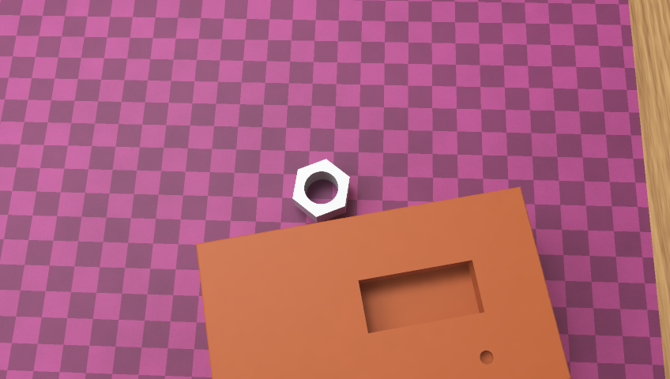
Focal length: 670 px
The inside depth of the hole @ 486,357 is 3 mm.
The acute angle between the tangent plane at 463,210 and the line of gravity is 90°.
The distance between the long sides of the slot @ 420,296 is 22 mm.
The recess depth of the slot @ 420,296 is 11 mm.
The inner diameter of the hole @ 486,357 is 5 mm.
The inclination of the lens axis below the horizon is 74°.
